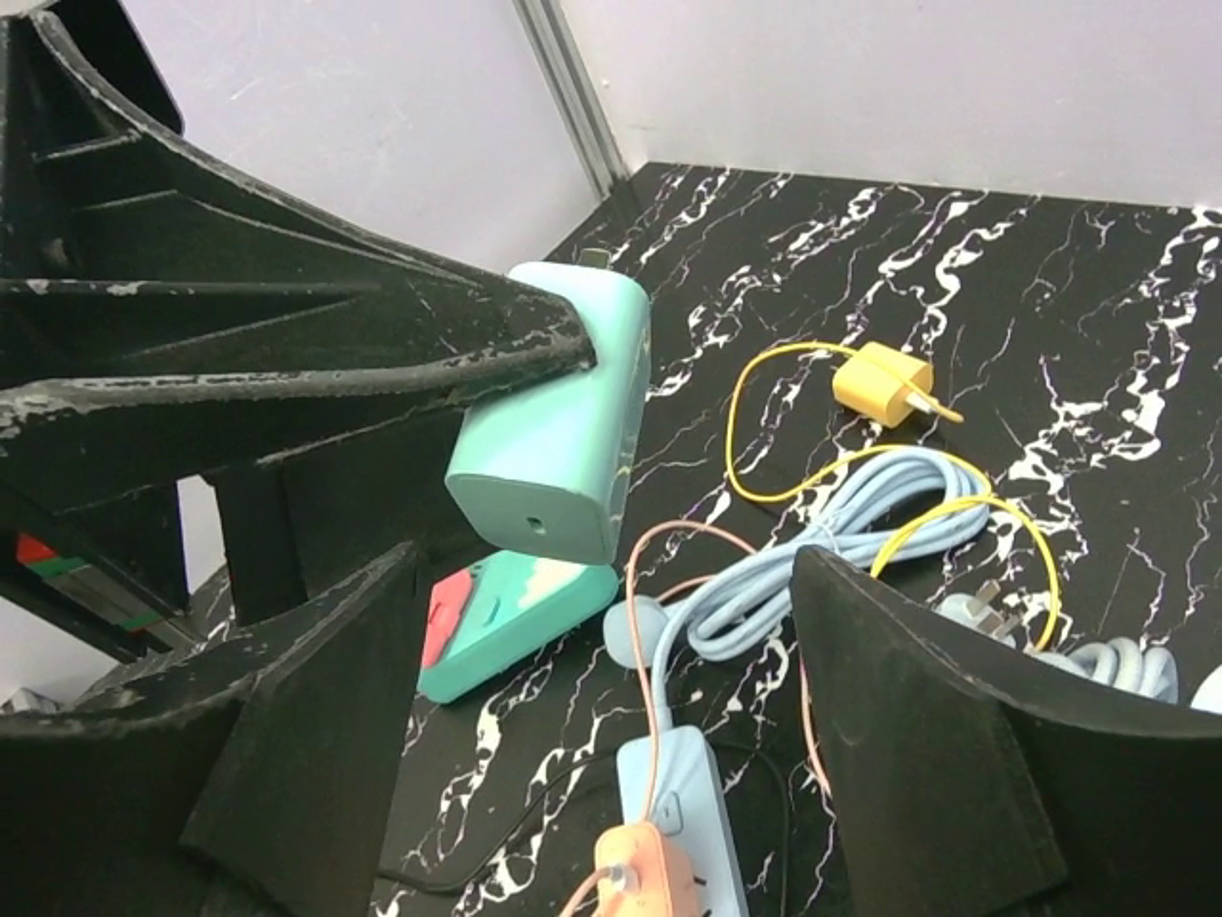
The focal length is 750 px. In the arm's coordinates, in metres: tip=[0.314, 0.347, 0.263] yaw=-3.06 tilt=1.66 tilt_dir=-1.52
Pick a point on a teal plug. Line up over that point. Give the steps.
Teal plug: at (541, 463)
Going straight down, the gripper lands at: (609, 564)
Error right in the picture ≈ 0.005 m (measured in the arm's xy plane; from this camera angle, the point appears left of the landing spot)
Error up in the picture ≈ -0.011 m (measured in the arm's xy plane; from this camera angle, the point appears above the landing spot)
Picture right, in the arm's axes = (cos(yaw), sin(yaw)) = (cos(-3.06), sin(-3.06)) = (-0.997, -0.082)
Picture up, in the arm's axes = (-sin(yaw), cos(yaw)) = (0.082, -0.997)
Move = error right × picture right + error up × picture up = 0.005 × (-0.997, -0.082) + (-0.011) × (0.082, -0.997) = (-0.006, 0.011) m
New position = tip + move = (0.314, 0.347) + (-0.006, 0.011) = (0.308, 0.358) m
Length of the move = √((-0.006)² + 0.011²) = 0.013 m
Lined up before moving (within 0.02 m)? 0.013 < 0.02, so yes
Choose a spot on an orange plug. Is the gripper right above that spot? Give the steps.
Orange plug: at (634, 851)
Going straight down, the gripper lands at: (609, 564)
Error right in the picture ≈ -0.059 m (measured in the arm's xy plane; from this camera angle, the point appears right of the landing spot)
Error up in the picture ≈ 0.007 m (measured in the arm's xy plane; from this camera angle, the point appears below the landing spot)
Picture right, in the arm's axes = (cos(yaw), sin(yaw)) = (cos(-3.06), sin(-3.06)) = (-0.997, -0.082)
Picture up, in the arm's axes = (-sin(yaw), cos(yaw)) = (0.082, -0.997)
Move = error right × picture right + error up × picture up = -0.059 × (-0.997, -0.082) + 0.007 × (0.082, -0.997) = (0.059, -0.002) m
New position = tip + move = (0.314, 0.347) + (0.059, -0.002) = (0.373, 0.345) m
Length of the move = √(0.059² + (-0.002)²) = 0.059 m
Lined up (within 0.02 m)? 0.059 ≥ 0.02, so no
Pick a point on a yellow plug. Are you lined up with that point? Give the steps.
Yellow plug: at (884, 383)
Going straight down, the gripper lands at: (609, 564)
Error right in the picture ≈ 0.094 m
Error up in the picture ≈ 0.258 m
Picture right, in the arm's axes = (cos(yaw), sin(yaw)) = (cos(-3.06), sin(-3.06)) = (-0.997, -0.082)
Picture up, in the arm's axes = (-sin(yaw), cos(yaw)) = (0.082, -0.997)
Move = error right × picture right + error up × picture up = 0.094 × (-0.997, -0.082) + 0.258 × (0.082, -0.997) = (-0.073, -0.265) m
New position = tip + move = (0.314, 0.347) + (-0.073, -0.265) = (0.241, 0.082) m
Length of the move = √((-0.073)² + (-0.265)²) = 0.275 m
Lined up (within 0.02 m)? 0.275 ≥ 0.02, so no
